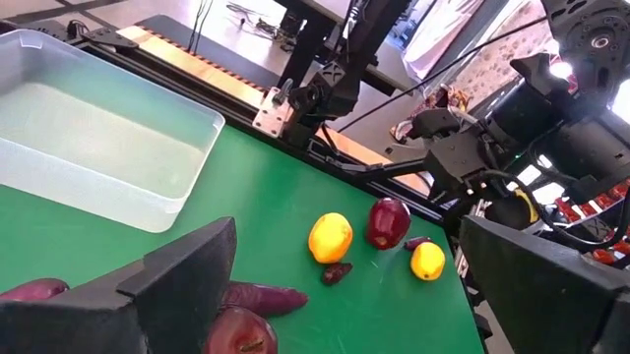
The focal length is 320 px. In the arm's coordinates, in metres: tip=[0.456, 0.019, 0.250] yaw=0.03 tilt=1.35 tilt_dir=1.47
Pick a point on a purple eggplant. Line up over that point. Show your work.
Purple eggplant: pixel (40, 289)
Where the gripper would land: below the image
Offset right in the image ≈ -0.136 m
Offset up in the image ≈ 0.074 m
Image right, in the arm's axes = (cos(yaw), sin(yaw)) = (cos(0.03), sin(0.03)) = (1.000, 0.030)
Image up, in the arm's axes = (-sin(yaw), cos(yaw)) = (-0.030, 1.000)
Move = offset right × image right + offset up × image up = -0.136 × (1.000, 0.030) + 0.074 × (-0.030, 1.000) = (-0.138, 0.070) m
New position = tip + move = (0.456, 0.019) + (-0.138, 0.070) = (0.318, 0.089) m
Length of the move = √((-0.138)² + 0.070²) = 0.155 m
Lined up already (within 0.02 m)? 0.155 ≥ 0.02, so no
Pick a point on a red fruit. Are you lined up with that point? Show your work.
Red fruit: pixel (390, 216)
Where the gripper would land: below the image
Offset right in the image ≈ 0.206 m
Offset up in the image ≈ 0.293 m
Image right, in the arm's axes = (cos(yaw), sin(yaw)) = (cos(0.03), sin(0.03)) = (1.000, 0.030)
Image up, in the arm's axes = (-sin(yaw), cos(yaw)) = (-0.030, 1.000)
Move = offset right × image right + offset up × image up = 0.206 × (1.000, 0.030) + 0.293 × (-0.030, 1.000) = (0.197, 0.299) m
New position = tip + move = (0.456, 0.019) + (0.197, 0.299) = (0.653, 0.318) m
Length of the move = √(0.197² + 0.299²) = 0.358 m
Lined up (within 0.02 m)? 0.358 ≥ 0.02, so no
